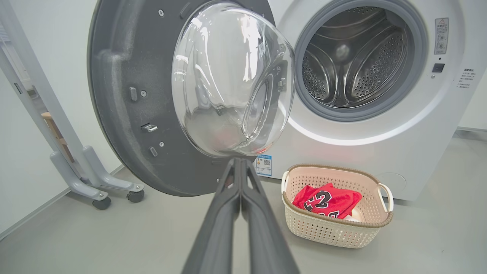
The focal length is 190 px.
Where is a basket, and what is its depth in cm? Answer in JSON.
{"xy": [359, 236], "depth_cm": 49.1}
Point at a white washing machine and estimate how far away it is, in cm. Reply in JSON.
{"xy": [379, 134], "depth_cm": 56.8}
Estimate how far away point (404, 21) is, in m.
0.430
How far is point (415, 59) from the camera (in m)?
0.450
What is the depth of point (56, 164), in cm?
68.9
